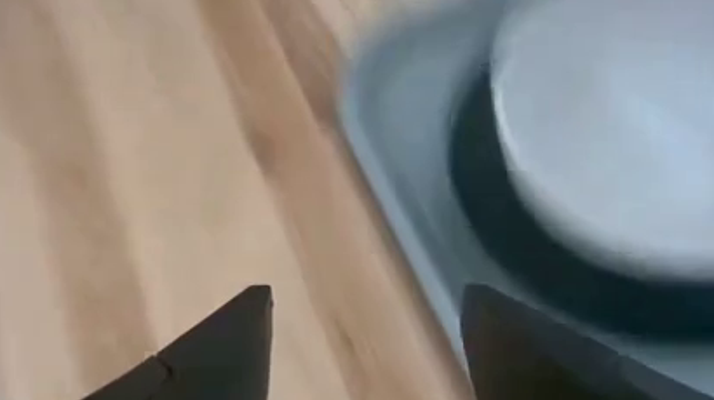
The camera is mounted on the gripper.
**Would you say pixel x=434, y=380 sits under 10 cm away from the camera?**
No

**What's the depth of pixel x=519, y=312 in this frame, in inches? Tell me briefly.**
The distance between the lens and pixel x=519, y=312 is 3.6 in.

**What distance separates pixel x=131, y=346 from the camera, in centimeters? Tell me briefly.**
Pixel x=131, y=346 lies at roughly 29.0 cm from the camera.

